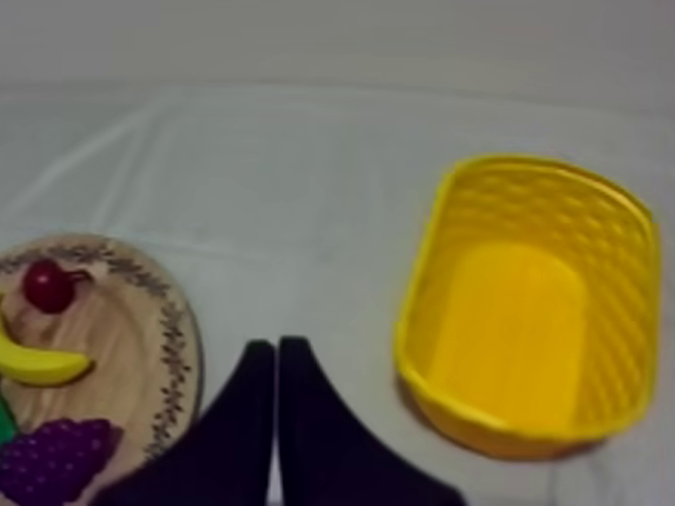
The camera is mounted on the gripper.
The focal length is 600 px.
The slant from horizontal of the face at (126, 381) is 5 degrees.
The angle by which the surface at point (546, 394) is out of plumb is 89 degrees.
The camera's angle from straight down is 32 degrees.
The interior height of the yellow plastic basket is 10 cm.
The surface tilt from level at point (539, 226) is 79 degrees.
